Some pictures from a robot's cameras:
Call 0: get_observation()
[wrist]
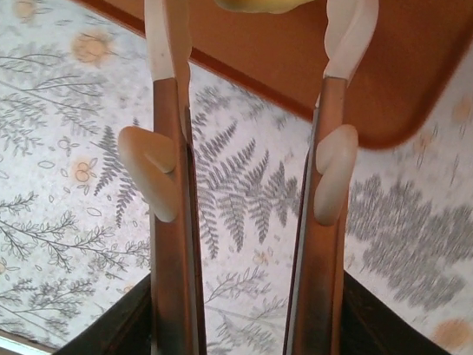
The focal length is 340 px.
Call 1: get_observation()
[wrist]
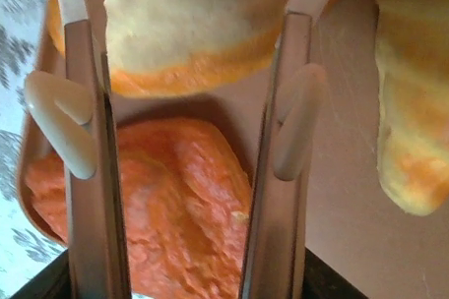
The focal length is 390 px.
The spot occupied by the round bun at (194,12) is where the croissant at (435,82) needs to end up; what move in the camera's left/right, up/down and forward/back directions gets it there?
Left: 3.5 inches, up: 1.0 inches, back: 0.1 inches
